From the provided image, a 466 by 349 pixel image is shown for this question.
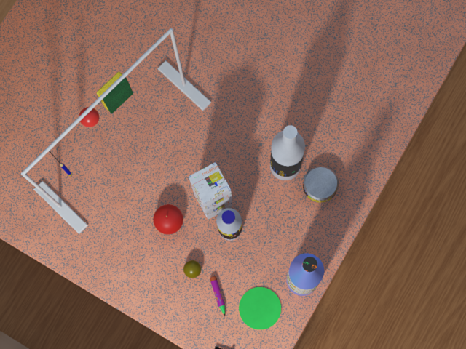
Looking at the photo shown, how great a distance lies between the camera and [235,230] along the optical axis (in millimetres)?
2029

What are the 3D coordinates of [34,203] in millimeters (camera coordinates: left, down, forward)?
(486, 71, 2169)

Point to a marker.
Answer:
[218, 294]

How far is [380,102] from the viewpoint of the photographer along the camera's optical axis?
220.6 centimetres

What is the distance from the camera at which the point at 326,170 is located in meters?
2.135

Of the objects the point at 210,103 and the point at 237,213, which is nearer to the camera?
the point at 237,213

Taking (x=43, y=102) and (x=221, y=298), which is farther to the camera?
(x=43, y=102)

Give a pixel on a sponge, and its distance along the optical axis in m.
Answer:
[116,93], 1.887 m

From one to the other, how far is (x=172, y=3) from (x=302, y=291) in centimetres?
82.2

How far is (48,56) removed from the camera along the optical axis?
88.77 inches

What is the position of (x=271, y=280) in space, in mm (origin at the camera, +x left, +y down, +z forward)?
(-91, 253, 2113)

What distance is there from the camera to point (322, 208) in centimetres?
214.9

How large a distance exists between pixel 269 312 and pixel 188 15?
0.782 meters

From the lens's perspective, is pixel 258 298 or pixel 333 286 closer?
pixel 258 298

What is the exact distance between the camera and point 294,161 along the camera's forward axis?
1.986 metres

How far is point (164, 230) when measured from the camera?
2092 millimetres

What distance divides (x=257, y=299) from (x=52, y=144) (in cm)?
62.8

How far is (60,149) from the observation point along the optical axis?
2.198 meters

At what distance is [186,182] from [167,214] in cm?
12.0
